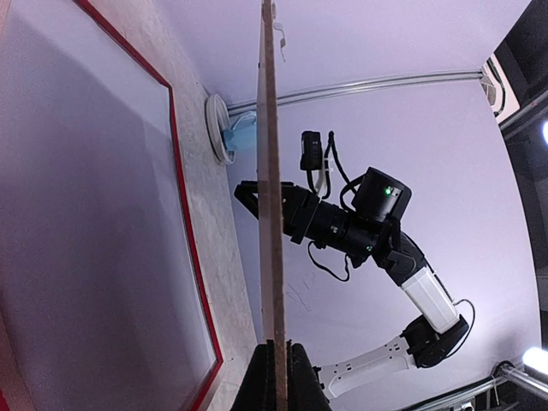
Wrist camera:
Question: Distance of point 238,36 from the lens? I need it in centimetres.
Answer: 59.8

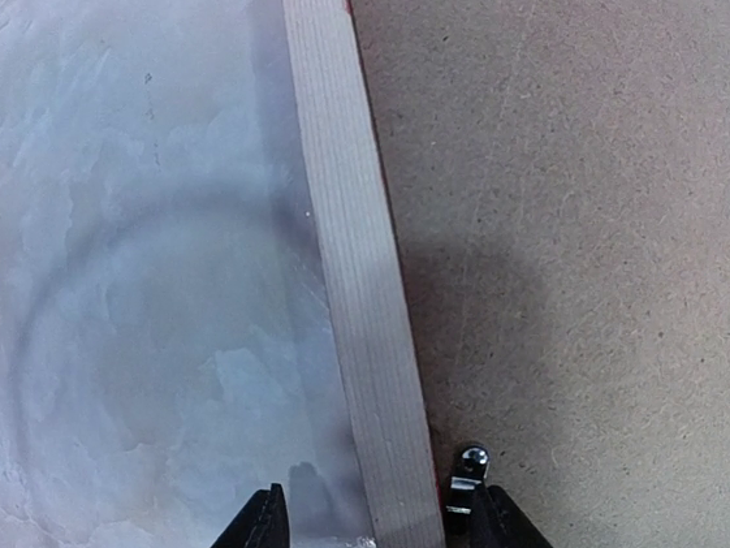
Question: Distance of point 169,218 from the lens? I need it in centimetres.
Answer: 11.7

